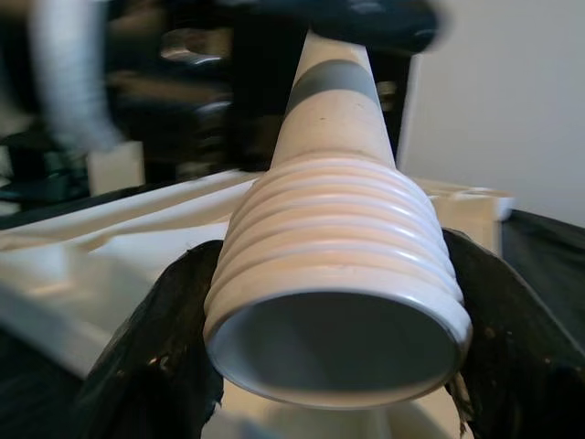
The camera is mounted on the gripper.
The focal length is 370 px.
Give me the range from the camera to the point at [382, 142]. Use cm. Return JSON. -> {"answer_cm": 8.4}
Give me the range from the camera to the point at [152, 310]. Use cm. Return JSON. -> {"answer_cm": 6.4}
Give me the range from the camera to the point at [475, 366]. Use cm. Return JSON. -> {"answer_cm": 6.2}
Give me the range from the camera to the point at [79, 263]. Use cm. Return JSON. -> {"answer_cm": 28.2}
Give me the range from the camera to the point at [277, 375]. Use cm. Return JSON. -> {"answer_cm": 7.4}
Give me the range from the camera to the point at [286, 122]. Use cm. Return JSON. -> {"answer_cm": 9.3}
